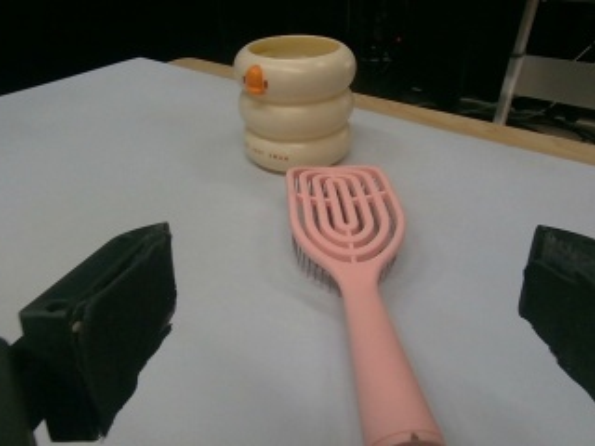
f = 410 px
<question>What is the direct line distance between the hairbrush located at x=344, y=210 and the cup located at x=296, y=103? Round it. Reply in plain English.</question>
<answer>The 3D distance between the hairbrush located at x=344, y=210 and the cup located at x=296, y=103 comes to 11 centimetres.</answer>
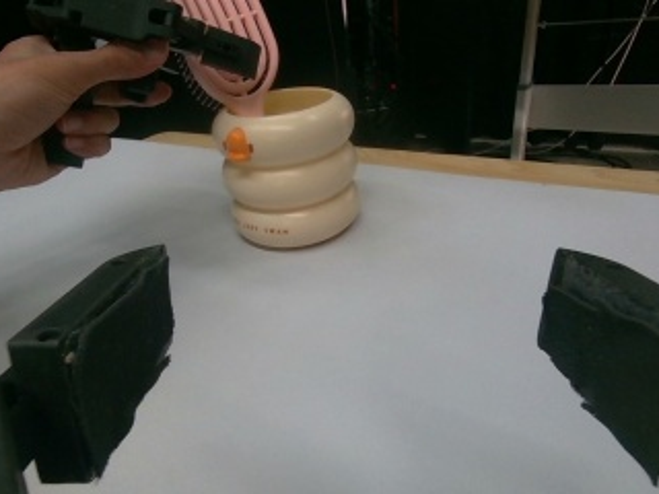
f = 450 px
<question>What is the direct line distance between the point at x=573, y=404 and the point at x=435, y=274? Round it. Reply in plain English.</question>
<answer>The 3D distance between the point at x=573, y=404 and the point at x=435, y=274 comes to 11 centimetres.</answer>
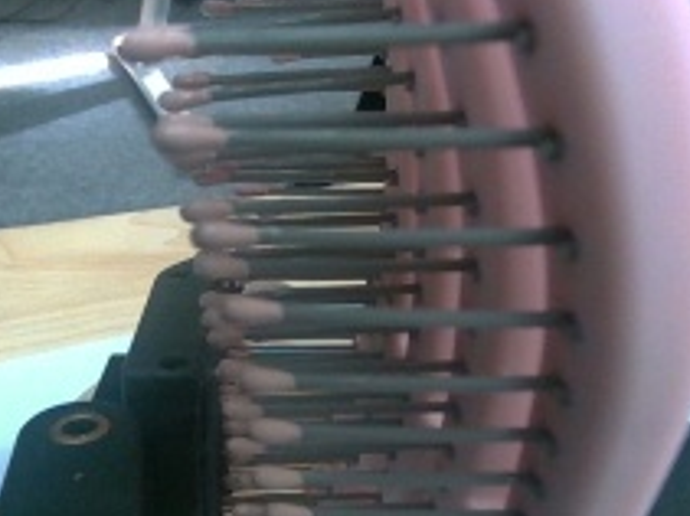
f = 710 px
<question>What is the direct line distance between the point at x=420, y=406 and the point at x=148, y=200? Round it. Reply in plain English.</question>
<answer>The 3D distance between the point at x=420, y=406 and the point at x=148, y=200 comes to 136 centimetres.</answer>
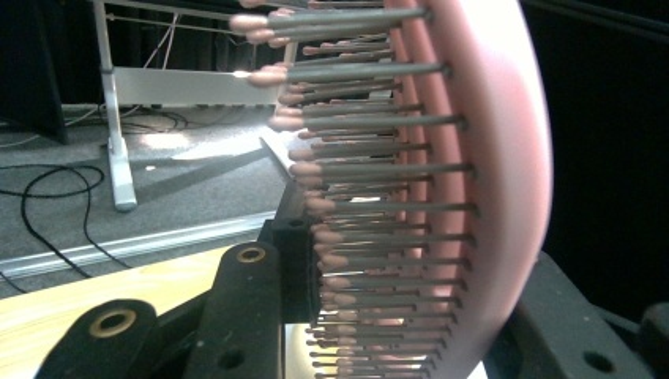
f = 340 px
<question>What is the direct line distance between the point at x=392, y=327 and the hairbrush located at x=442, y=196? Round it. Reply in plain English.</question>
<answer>The 3D distance between the point at x=392, y=327 and the hairbrush located at x=442, y=196 comes to 3 centimetres.</answer>
